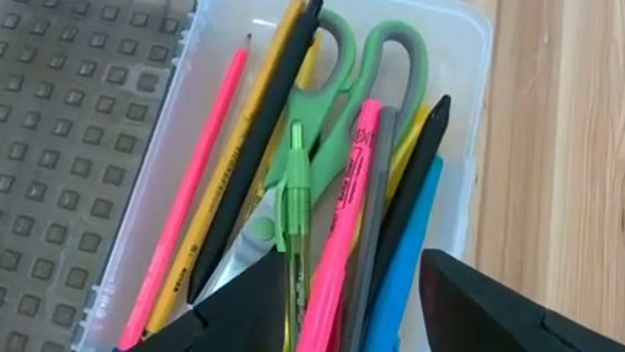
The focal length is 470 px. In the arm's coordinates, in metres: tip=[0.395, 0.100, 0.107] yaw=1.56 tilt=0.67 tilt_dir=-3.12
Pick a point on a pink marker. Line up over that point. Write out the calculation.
Pink marker: at (153, 282)
Going straight down, the gripper lands at: (344, 306)
Gap right in the picture ≈ -0.081 m
Gap up in the picture ≈ 0.011 m
Picture right, in the arm's axes = (cos(yaw), sin(yaw)) = (cos(1.56), sin(1.56)) = (0.011, 1.000)
Picture up, in the arm's axes = (-sin(yaw), cos(yaw)) = (-1.000, 0.011)
Move = gap right × picture right + gap up × picture up = -0.081 × (0.011, 1.000) + 0.011 × (-1.000, 0.011) = (-0.012, -0.081) m
Goal = tip + move = (0.395, 0.100) + (-0.012, -0.081) = (0.383, 0.019) m
Distance to move = √((-0.012)² + (-0.081)²) = 0.082 m
Lined up to begin with (within 0.02 m)? 0.082 ≥ 0.02, so no
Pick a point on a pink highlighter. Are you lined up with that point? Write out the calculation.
Pink highlighter: at (317, 346)
Going straight down, the gripper lands at: (344, 306)
Gap right in the picture ≈ -0.011 m
Gap up in the picture ≈ -0.015 m
Picture right, in the arm's axes = (cos(yaw), sin(yaw)) = (cos(1.56), sin(1.56)) = (0.011, 1.000)
Picture up, in the arm's axes = (-sin(yaw), cos(yaw)) = (-1.000, 0.011)
Move = gap right × picture right + gap up × picture up = -0.011 × (0.011, 1.000) + (-0.015) × (-1.000, 0.011) = (0.015, -0.011) m
Goal = tip + move = (0.395, 0.100) + (0.015, -0.011) = (0.410, 0.089) m
Distance to move = √(0.015² + (-0.011)²) = 0.019 m
Lined up (within 0.02 m)? 0.019 < 0.02, so yes
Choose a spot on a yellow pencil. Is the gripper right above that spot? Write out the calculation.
Yellow pencil: at (188, 250)
Going straight down, the gripper lands at: (344, 306)
Gap right in the picture ≈ -0.067 m
Gap up in the picture ≈ 0.024 m
Picture right, in the arm's axes = (cos(yaw), sin(yaw)) = (cos(1.56), sin(1.56)) = (0.011, 1.000)
Picture up, in the arm's axes = (-sin(yaw), cos(yaw)) = (-1.000, 0.011)
Move = gap right × picture right + gap up × picture up = -0.067 × (0.011, 1.000) + 0.024 × (-1.000, 0.011) = (-0.025, -0.067) m
Goal = tip + move = (0.395, 0.100) + (-0.025, -0.067) = (0.370, 0.033) m
Distance to move = √((-0.025)² + (-0.067)²) = 0.072 m
Lined up (within 0.02 m)? 0.072 ≥ 0.02, so no
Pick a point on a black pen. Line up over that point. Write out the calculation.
Black pen: at (307, 22)
Going straight down, the gripper lands at: (344, 306)
Gap right in the picture ≈ -0.014 m
Gap up in the picture ≈ 0.124 m
Picture right, in the arm's axes = (cos(yaw), sin(yaw)) = (cos(1.56), sin(1.56)) = (0.011, 1.000)
Picture up, in the arm's axes = (-sin(yaw), cos(yaw)) = (-1.000, 0.011)
Move = gap right × picture right + gap up × picture up = -0.014 × (0.011, 1.000) + 0.124 × (-1.000, 0.011) = (-0.124, -0.013) m
Goal = tip + move = (0.395, 0.100) + (-0.124, -0.013) = (0.271, 0.087) m
Distance to move = √((-0.124)² + (-0.013)²) = 0.125 m
Lined up to begin with (within 0.02 m)? 0.125 ≥ 0.02, so no
